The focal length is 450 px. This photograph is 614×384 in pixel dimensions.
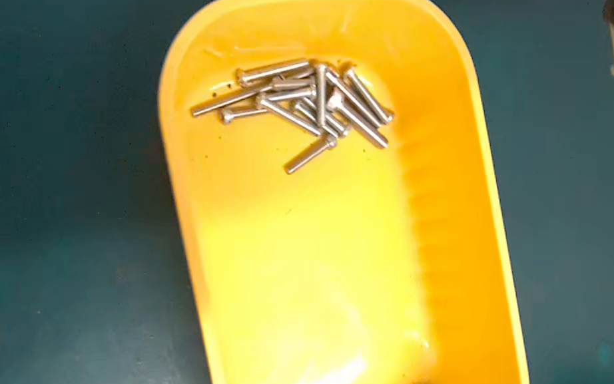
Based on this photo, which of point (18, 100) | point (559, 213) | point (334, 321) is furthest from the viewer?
point (559, 213)

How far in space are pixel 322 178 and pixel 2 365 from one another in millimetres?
192

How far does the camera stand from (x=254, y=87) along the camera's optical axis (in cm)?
25.8

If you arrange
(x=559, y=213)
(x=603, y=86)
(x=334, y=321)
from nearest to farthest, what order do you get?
(x=334, y=321)
(x=559, y=213)
(x=603, y=86)

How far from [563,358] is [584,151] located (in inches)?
5.64

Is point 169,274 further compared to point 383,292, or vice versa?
point 383,292

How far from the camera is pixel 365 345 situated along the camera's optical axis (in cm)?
27.1

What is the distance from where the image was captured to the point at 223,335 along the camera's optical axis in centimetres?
23.8

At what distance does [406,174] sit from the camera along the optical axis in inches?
11.32

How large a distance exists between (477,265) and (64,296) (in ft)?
0.718

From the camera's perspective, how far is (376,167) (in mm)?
285

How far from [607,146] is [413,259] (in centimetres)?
18.9

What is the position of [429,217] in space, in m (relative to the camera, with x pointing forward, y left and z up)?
(0.278, -0.073, -0.016)

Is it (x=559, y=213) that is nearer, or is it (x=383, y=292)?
(x=383, y=292)

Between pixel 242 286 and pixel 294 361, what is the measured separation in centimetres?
5.2

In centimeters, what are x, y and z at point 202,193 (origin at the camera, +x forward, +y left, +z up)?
(24.2, 5.8, -0.2)

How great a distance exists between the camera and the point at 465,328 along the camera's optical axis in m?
0.263

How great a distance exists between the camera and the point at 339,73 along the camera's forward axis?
11.00 inches

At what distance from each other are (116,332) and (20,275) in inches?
2.08

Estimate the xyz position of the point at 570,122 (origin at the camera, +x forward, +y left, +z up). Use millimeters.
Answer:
(351, -190, 45)

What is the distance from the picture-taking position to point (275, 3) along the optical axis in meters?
0.209

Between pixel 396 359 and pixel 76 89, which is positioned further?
pixel 396 359

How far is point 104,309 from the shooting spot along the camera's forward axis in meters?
0.218
